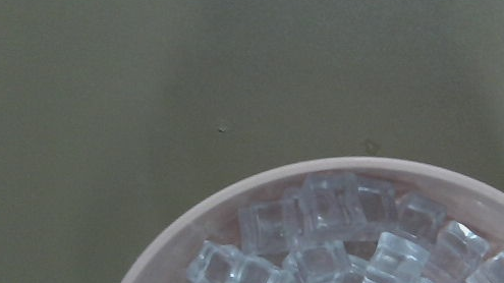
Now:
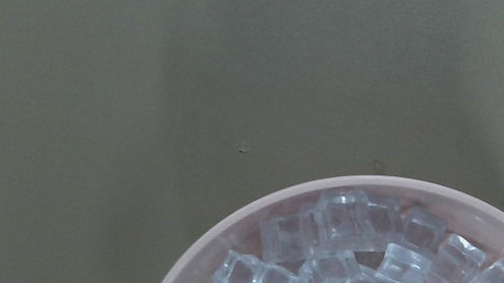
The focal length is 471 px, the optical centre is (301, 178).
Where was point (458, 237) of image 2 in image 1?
[459, 225]
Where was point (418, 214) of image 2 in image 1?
[415, 199]
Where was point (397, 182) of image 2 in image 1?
[391, 165]
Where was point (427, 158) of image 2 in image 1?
[424, 137]
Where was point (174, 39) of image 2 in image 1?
[143, 5]
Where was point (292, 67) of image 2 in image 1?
[275, 36]
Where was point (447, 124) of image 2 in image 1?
[446, 99]
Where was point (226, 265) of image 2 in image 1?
[202, 256]
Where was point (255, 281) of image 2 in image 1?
[233, 275]
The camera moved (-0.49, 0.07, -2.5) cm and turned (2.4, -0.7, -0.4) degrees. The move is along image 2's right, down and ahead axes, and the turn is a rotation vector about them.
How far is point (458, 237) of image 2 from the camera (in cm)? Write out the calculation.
Same point in image 1: (459, 225)
Lens distortion: small
With the camera's turn undone = (459, 225) rotated by (-2.4, 0.7, 0.4) degrees = (466, 246)
Parallax in y = 246 - 237 = 9 px, too small to triangulate
Depth by eye ≈ 22.8 cm
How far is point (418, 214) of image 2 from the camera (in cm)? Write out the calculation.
Same point in image 1: (415, 199)
Lens distortion: small
With the camera's turn undone = (415, 199) rotated by (-2.4, 0.7, 0.4) degrees = (421, 220)
Parallax in y = 220 - 214 = 6 px, too small to triangulate
Depth by eye ≈ 23.2 cm
